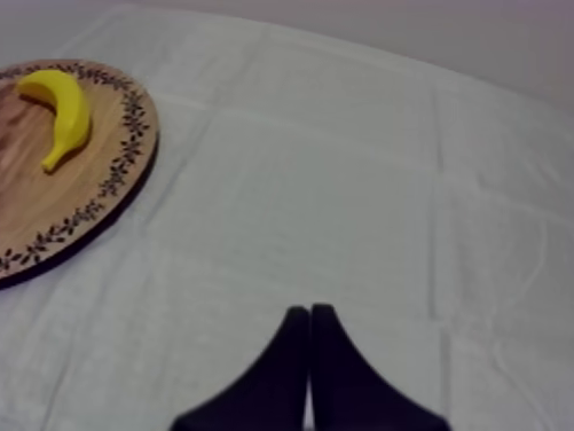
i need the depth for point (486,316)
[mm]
323 millimetres or so.

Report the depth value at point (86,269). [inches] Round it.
It's 11 inches away.

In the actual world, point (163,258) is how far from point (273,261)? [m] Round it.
Roughly 0.08 metres in a straight line.

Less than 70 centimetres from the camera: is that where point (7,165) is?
Yes

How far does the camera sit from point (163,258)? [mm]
Point (163,258) sits about 306 millimetres away.

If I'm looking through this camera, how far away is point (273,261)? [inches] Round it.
Point (273,261) sits about 13 inches away.

